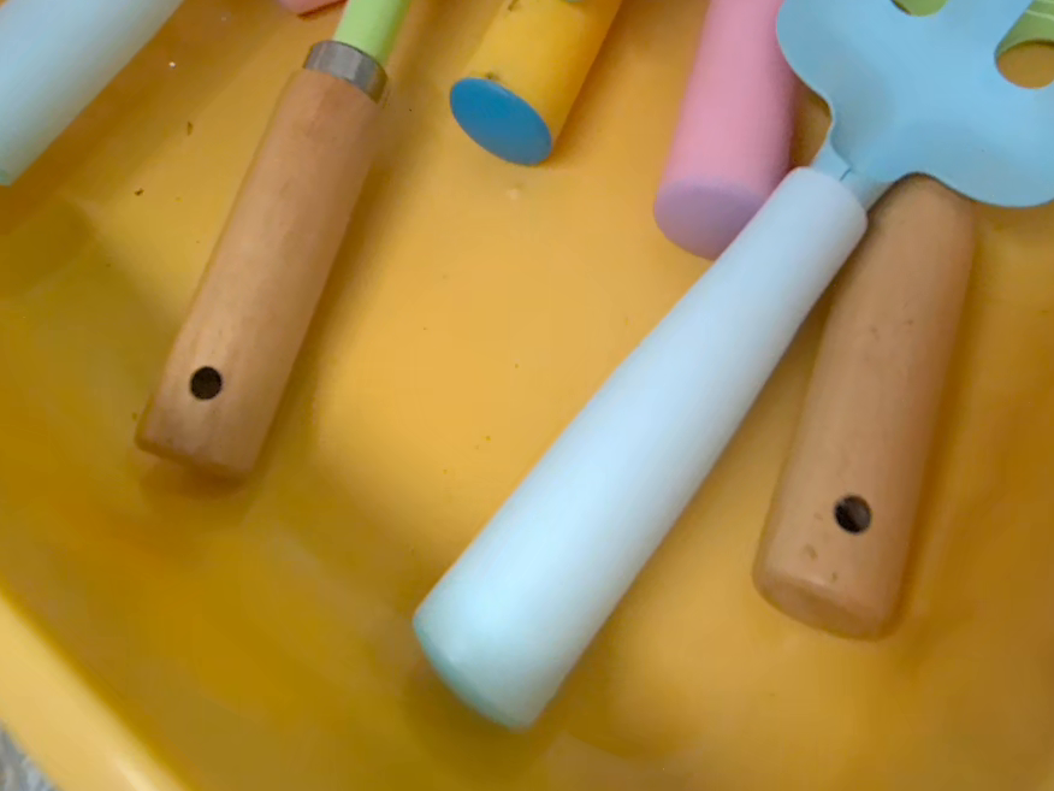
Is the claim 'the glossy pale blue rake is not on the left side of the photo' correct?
Yes.
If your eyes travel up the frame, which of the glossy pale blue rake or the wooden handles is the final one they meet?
The glossy pale blue rake.
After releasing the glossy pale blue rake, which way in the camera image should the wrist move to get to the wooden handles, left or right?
Left.
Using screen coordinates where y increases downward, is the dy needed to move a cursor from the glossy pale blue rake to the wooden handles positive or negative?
Positive.
